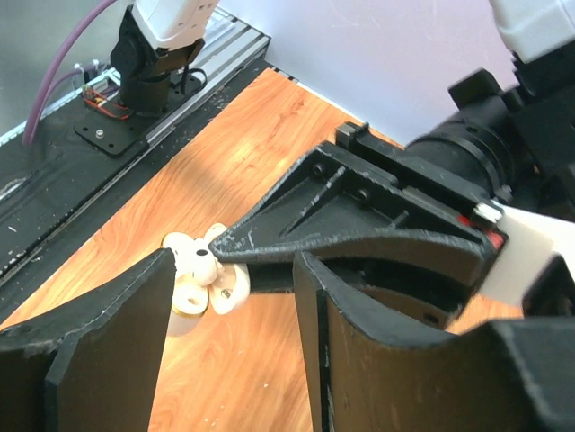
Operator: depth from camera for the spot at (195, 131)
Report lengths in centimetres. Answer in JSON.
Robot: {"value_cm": 53.4}
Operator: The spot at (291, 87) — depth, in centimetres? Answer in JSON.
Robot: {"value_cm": 65.6}
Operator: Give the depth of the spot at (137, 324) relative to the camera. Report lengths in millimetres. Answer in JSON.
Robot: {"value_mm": 104}
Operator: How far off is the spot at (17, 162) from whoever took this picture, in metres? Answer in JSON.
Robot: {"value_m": 0.408}
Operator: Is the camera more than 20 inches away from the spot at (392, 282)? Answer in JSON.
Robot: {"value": false}
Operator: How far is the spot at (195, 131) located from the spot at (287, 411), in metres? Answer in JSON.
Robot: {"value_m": 0.371}
